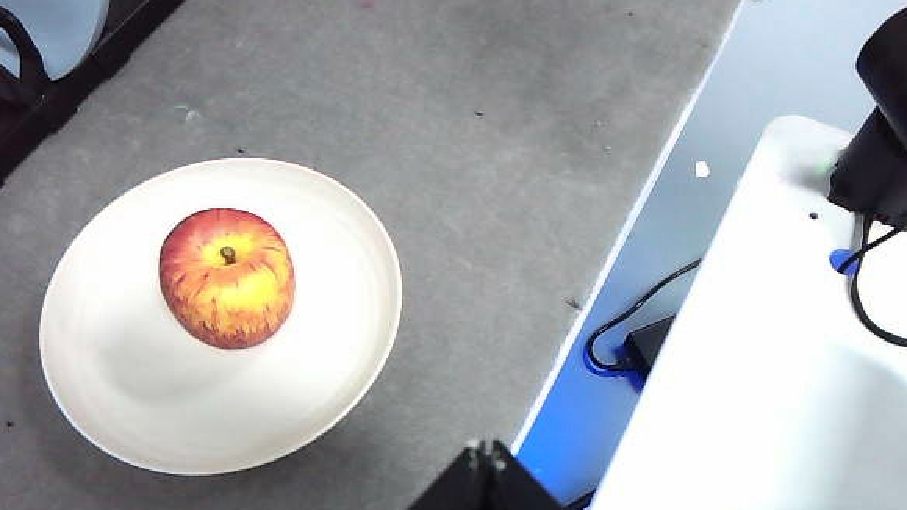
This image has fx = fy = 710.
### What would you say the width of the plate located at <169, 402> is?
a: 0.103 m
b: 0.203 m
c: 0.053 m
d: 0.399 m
b

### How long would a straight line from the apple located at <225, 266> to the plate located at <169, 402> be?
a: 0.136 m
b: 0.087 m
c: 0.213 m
b

